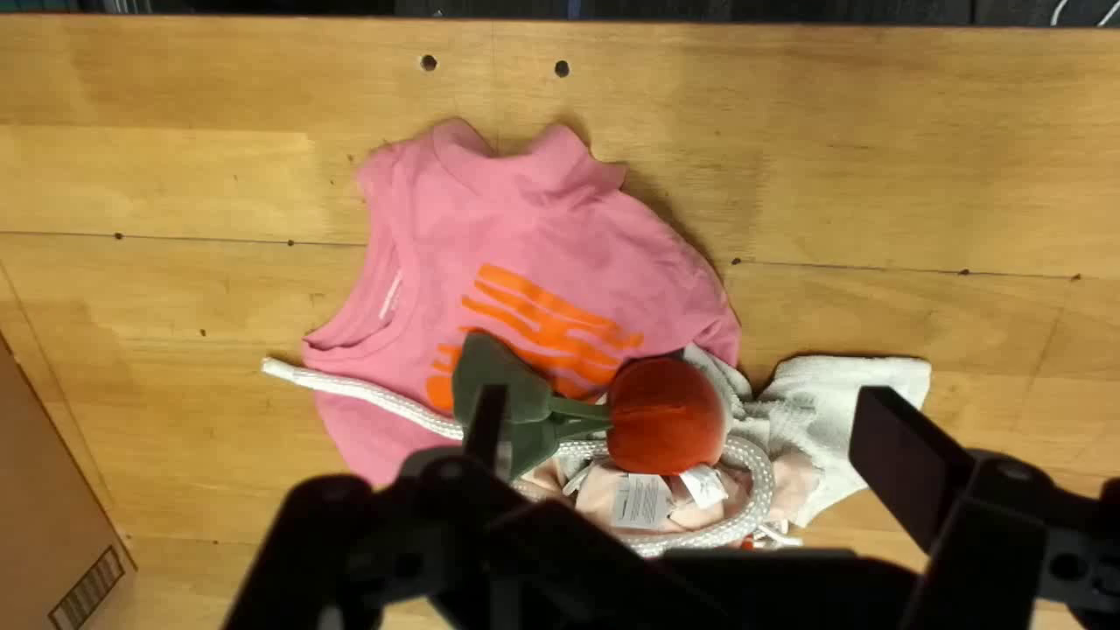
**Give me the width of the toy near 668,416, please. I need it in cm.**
Just about 7.1cm.

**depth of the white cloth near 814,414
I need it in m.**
Maybe 0.443m.

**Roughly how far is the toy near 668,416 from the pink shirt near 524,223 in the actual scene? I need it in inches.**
Around 5.8in.

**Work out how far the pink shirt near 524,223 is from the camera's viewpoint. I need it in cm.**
The depth is 39.7cm.

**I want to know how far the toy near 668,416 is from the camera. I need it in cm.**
38.3cm from the camera.

